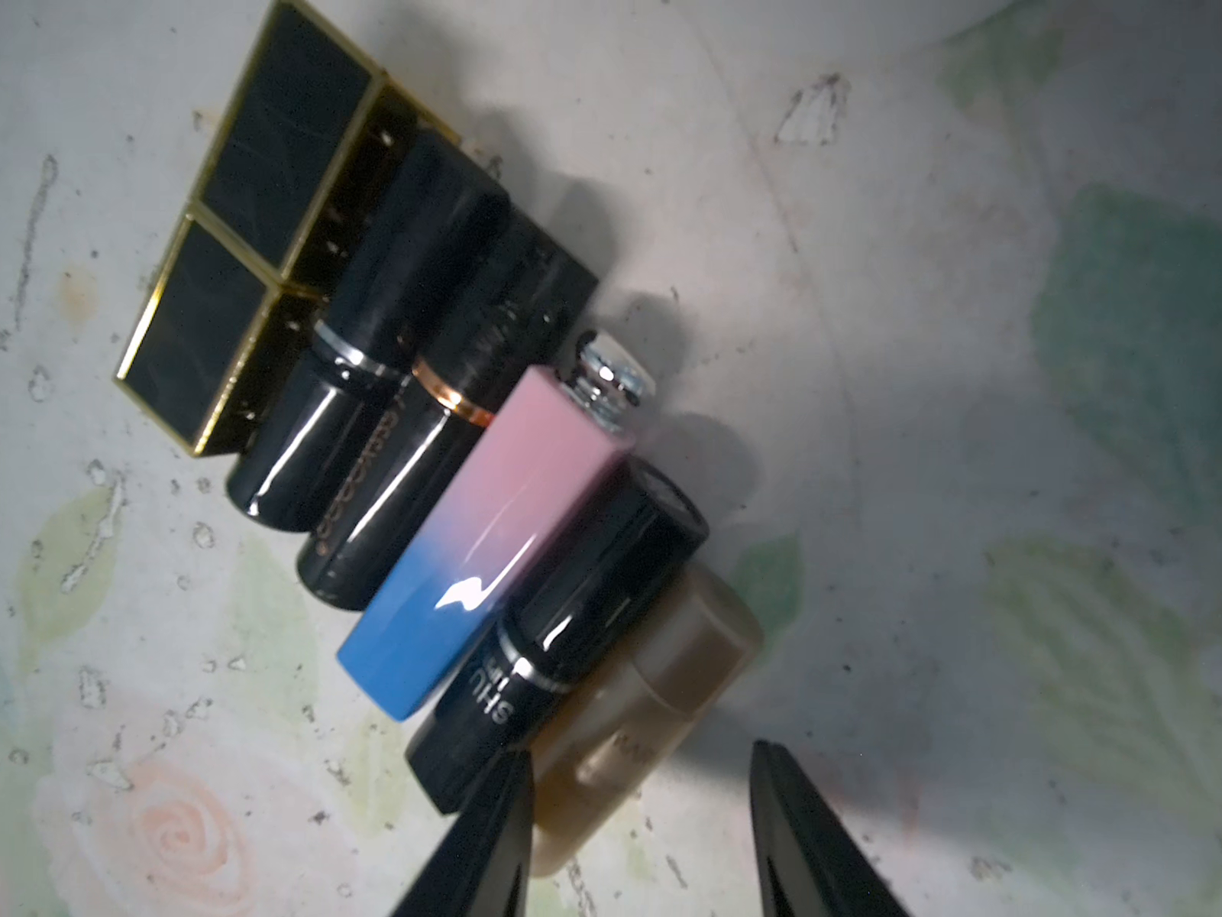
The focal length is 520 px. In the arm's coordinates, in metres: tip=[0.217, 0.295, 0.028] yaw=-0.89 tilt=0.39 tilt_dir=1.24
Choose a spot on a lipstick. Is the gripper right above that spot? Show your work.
Lipstick: pixel (590, 587)
Where the gripper would land: (634, 769)
Gap right in the picture ~ -0.008 m
Gap up in the picture ~ 0.033 m
Picture right, in the arm's axes = (cos(yaw), sin(yaw)) = (cos(-0.89), sin(-0.89)) = (0.629, -0.777)
Picture up, in the arm's axes = (-sin(yaw), cos(yaw)) = (0.777, 0.629)
Move = gap right * picture right + gap up * picture up = -0.008 * (0.629, -0.777) + 0.033 * (0.777, 0.629) = (0.021, 0.027) m
Target = tip + move = (0.217, 0.295) + (0.021, 0.027) = (0.238, 0.322) m
Length of the move = sqrt(0.021**2 + 0.027**2) = 0.034 m
Lined up (within 0.02 m)? 0.034 >= 0.02, so no
